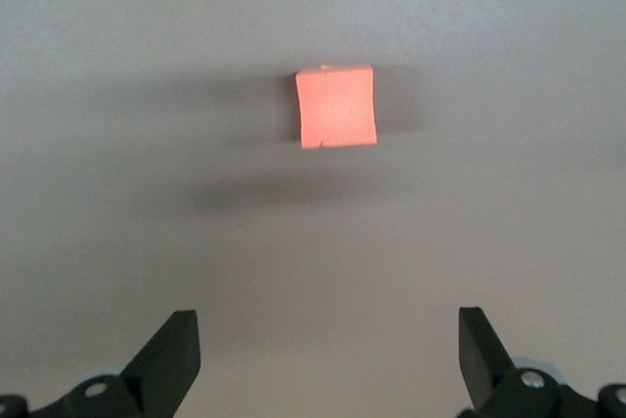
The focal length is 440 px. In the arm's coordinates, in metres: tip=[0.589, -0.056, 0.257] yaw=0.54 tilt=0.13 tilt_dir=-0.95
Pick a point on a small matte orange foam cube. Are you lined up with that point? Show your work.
Small matte orange foam cube: pixel (334, 93)
Where the gripper would land: (341, 154)
Offset right in the picture: about -0.003 m
Offset up in the picture: about 0.059 m
Picture right, in the arm's axes = (cos(yaw), sin(yaw)) = (cos(0.54), sin(0.54)) = (0.858, 0.514)
Picture up, in the arm's axes = (-sin(yaw), cos(yaw)) = (-0.514, 0.858)
Move = offset right * picture right + offset up * picture up = -0.003 * (0.858, 0.514) + 0.059 * (-0.514, 0.858) = (-0.033, 0.049) m
Goal = tip + move = (0.589, -0.056) + (-0.033, 0.049) = (0.556, -0.007) m
Length of the move = sqrt((-0.033)^2 + 0.049^2) = 0.059 m
Lined up (within 0.02 m)? 0.059 >= 0.02, so no
